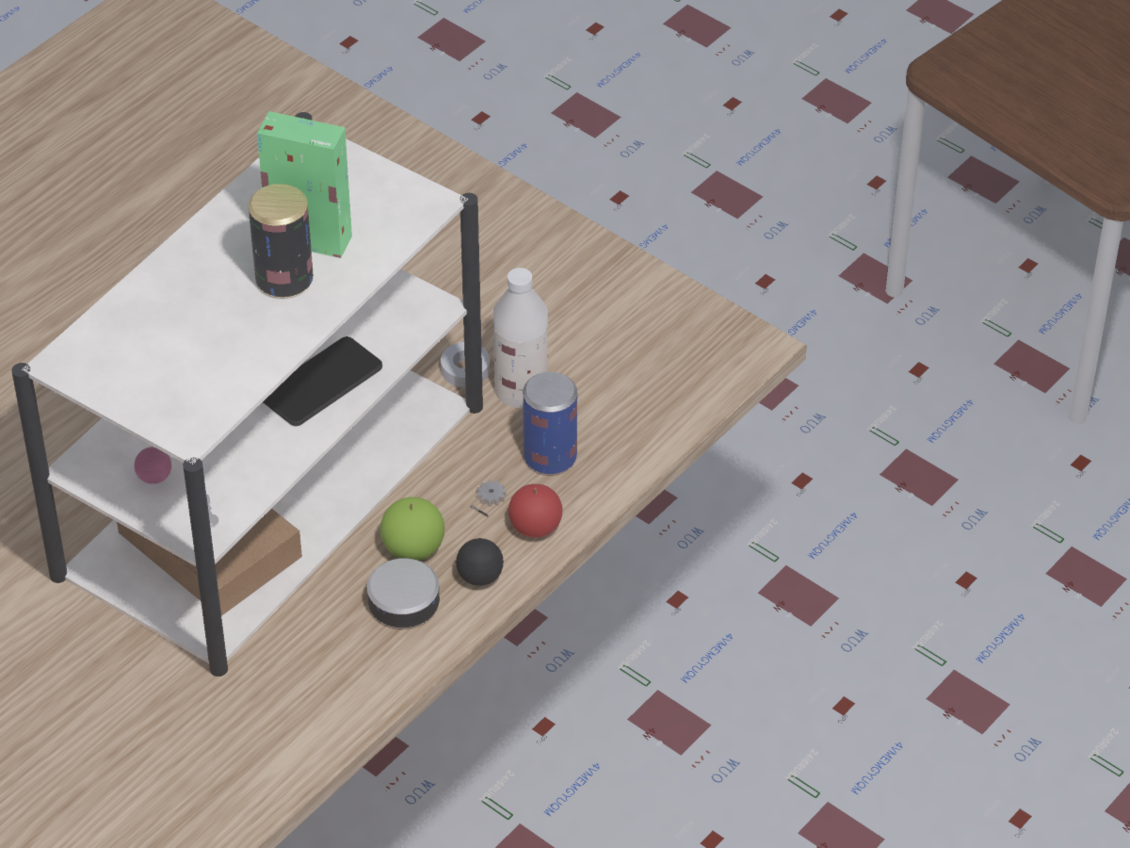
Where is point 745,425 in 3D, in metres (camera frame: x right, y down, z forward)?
(0.277, 0.002, 4.819)

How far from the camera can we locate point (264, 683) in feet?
11.922

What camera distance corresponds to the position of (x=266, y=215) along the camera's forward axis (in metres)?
3.469

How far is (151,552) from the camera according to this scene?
3.737 m

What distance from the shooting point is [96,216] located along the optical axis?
13.648ft

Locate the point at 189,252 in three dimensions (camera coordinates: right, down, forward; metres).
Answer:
(-0.431, -0.197, 3.602)

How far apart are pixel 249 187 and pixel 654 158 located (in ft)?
5.389

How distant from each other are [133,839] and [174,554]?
321 mm

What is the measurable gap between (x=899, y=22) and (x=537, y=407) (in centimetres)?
192.9

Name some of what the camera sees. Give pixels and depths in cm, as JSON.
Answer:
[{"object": "can", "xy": [550, 422], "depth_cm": 377.8}, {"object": "ball", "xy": [153, 465], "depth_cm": 356.7}]

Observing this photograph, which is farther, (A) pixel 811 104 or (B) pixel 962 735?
(A) pixel 811 104

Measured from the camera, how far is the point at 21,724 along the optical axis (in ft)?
11.789

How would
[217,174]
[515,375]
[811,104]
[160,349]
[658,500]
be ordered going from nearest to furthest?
[160,349] → [515,375] → [217,174] → [658,500] → [811,104]

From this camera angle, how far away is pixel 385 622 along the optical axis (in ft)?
12.086

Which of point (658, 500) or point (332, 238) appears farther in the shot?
point (658, 500)

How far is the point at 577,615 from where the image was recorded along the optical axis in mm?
4565

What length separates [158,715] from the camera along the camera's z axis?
3602mm

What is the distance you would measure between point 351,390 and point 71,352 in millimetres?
364
